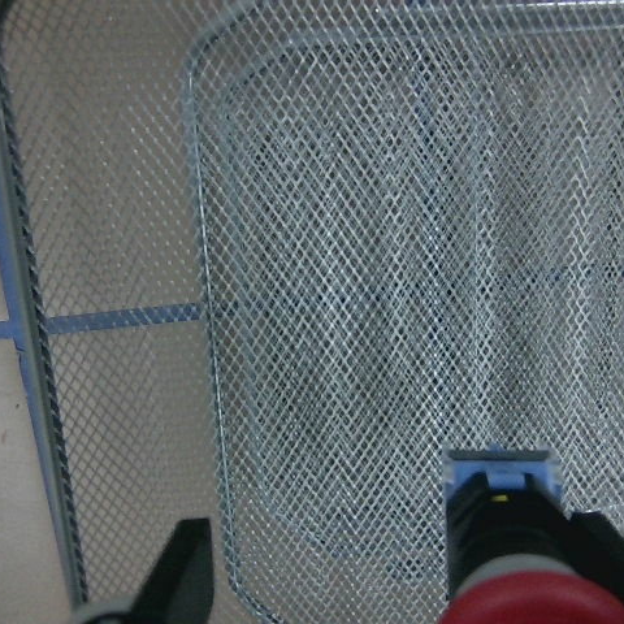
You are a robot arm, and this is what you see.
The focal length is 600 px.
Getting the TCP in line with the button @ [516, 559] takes 3.1 cm right and 0.1 cm down.
